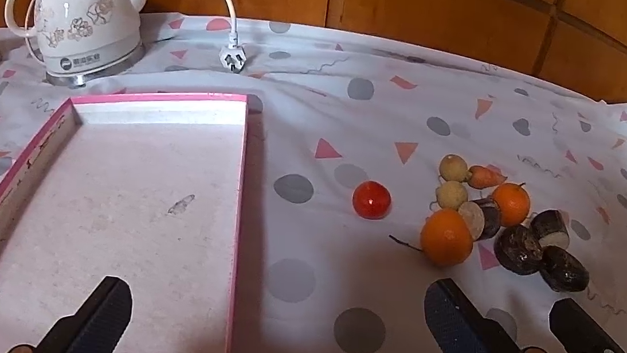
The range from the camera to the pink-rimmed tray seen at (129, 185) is 25.6 cm.
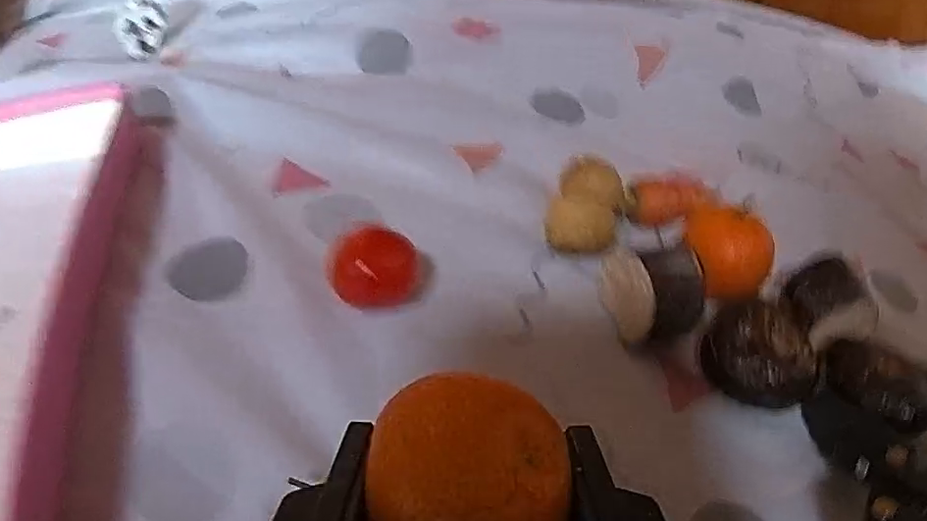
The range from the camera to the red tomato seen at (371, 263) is 17.8 cm.
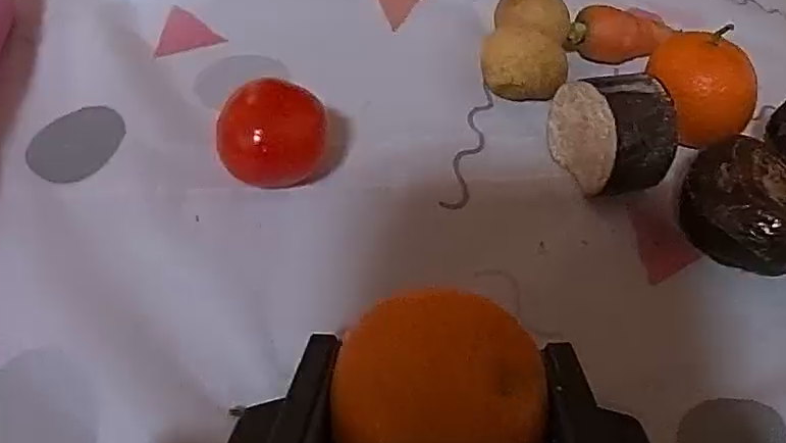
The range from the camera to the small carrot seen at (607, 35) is 20.7 cm.
